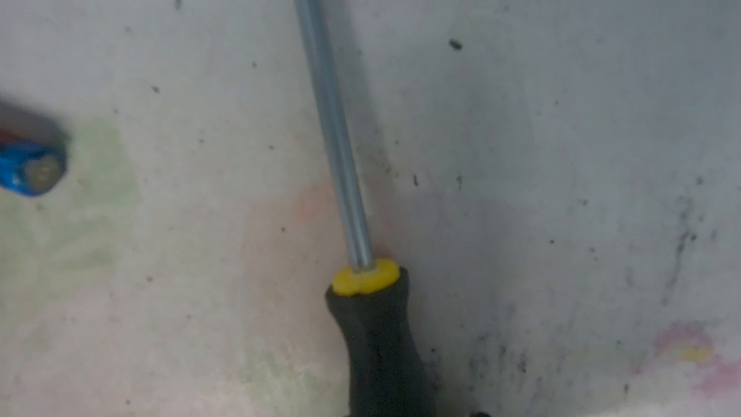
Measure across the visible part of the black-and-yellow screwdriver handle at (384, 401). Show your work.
True size ≈ 1.8 cm
Edges: (350, 407), (433, 394)
Size in pixels = √((433 − 350)² + (407 − 394)²) = 84 px
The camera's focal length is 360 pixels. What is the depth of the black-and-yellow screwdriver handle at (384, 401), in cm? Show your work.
Depth = focal length × true size / size in pixels = 360 × 1.8 / 84 = 7.7 cm
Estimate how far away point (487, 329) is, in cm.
9.1
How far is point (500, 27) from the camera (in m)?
0.072
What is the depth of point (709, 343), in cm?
9.2
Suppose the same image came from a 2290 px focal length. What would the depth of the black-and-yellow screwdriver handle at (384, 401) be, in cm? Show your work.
Depth = focal length × true size / size in pixels = 2290 × 1.8 / 84 = 49.1 cm
